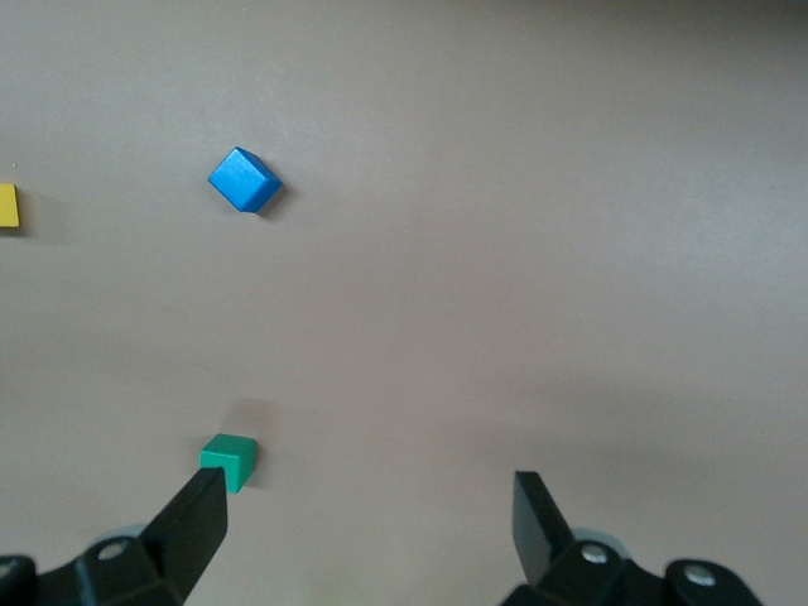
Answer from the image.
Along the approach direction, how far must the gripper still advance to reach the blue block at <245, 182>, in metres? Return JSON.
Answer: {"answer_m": 0.378}
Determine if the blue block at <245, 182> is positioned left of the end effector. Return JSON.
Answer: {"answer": true}
